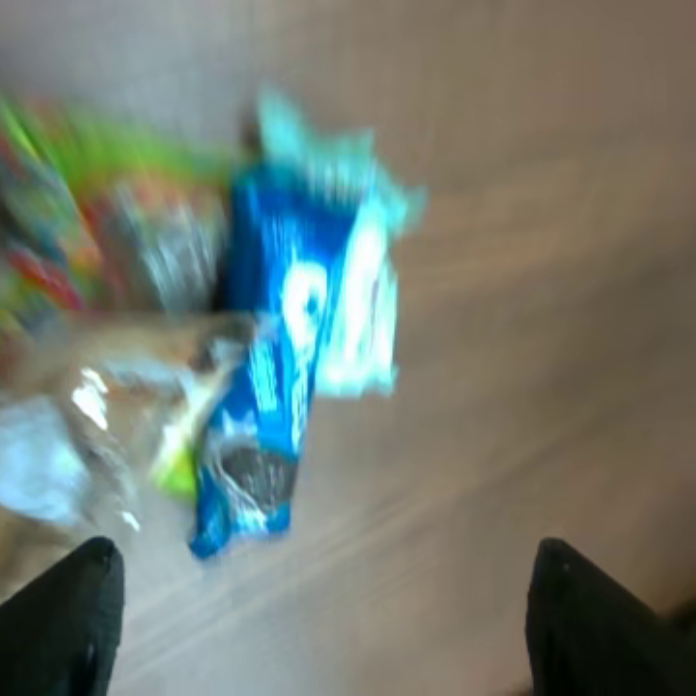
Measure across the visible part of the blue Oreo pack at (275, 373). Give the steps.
Real span: about 16.6 cm
Opposite edges: (256, 533), (300, 175)
Span in pixels = sqrt((300 - 256)^2 + (533 - 175)^2) = 361 px
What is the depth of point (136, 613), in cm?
32.9
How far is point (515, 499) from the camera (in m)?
0.406
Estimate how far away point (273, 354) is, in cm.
25.8
